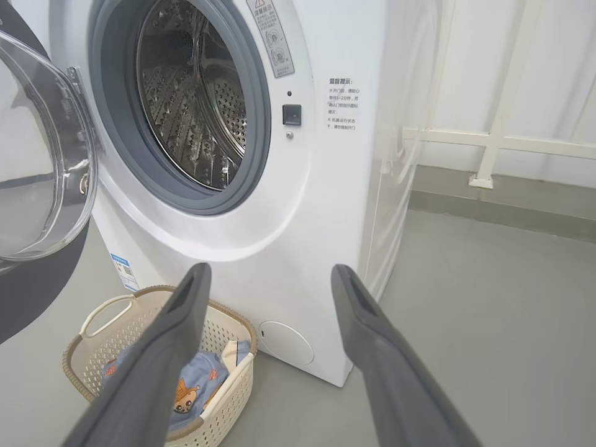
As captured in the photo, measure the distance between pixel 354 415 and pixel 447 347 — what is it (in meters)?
0.25

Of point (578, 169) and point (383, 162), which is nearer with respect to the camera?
point (383, 162)

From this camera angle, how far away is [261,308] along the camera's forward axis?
510mm

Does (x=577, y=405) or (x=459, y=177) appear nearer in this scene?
(x=577, y=405)

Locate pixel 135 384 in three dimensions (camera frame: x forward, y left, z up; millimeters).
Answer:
(57, 34, -33)

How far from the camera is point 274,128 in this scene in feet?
1.22

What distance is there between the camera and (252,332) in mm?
474

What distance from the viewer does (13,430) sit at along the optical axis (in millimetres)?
442

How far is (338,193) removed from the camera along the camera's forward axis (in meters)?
0.35

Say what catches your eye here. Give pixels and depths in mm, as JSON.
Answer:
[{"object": "white railing", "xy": [518, 145], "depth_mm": 1047}]

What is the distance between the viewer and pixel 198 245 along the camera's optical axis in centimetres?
52.9

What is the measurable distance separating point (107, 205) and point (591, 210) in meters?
1.30

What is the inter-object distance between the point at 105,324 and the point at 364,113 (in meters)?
0.54

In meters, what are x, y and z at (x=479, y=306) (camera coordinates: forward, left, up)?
(0.722, -0.408, -0.189)

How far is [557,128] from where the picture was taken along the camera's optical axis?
1011 millimetres

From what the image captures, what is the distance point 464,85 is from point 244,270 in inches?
39.21

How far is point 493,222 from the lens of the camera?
3.402 ft

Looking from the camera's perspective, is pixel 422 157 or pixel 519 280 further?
pixel 422 157
